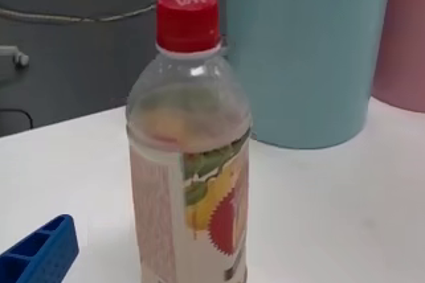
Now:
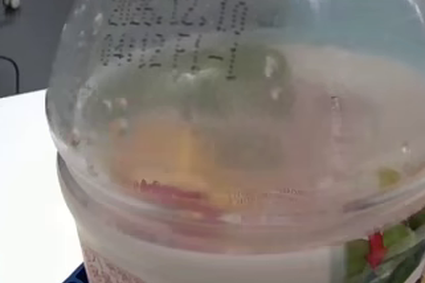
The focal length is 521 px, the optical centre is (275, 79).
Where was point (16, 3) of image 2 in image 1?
[25, 60]
